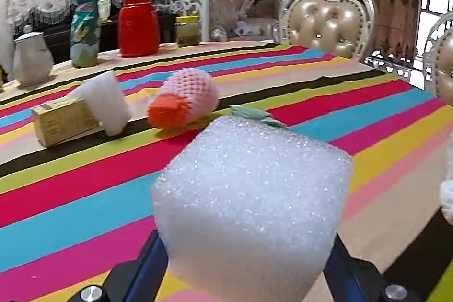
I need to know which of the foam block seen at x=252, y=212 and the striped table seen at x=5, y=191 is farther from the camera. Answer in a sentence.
Comparing the striped table seen at x=5, y=191 and the foam block seen at x=252, y=212, the more distant object is the striped table.
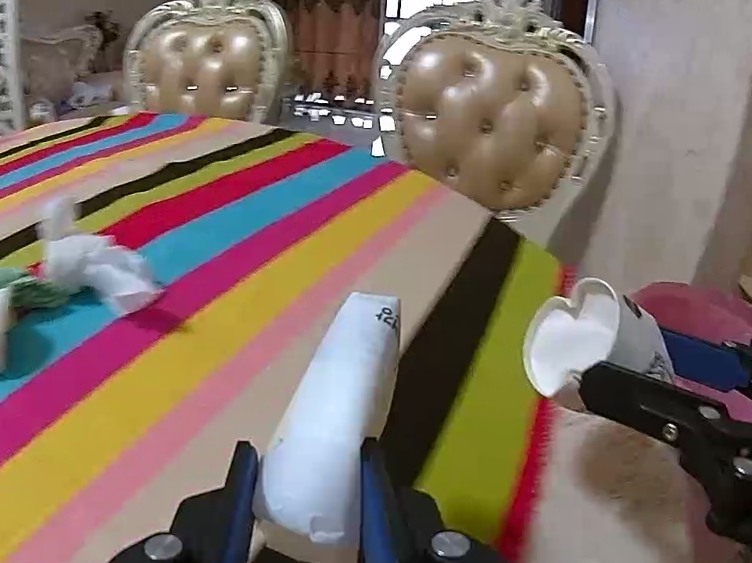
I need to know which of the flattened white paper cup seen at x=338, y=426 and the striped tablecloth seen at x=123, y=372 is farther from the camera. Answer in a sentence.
Comparing the striped tablecloth seen at x=123, y=372 and the flattened white paper cup seen at x=338, y=426, the more distant object is the striped tablecloth.
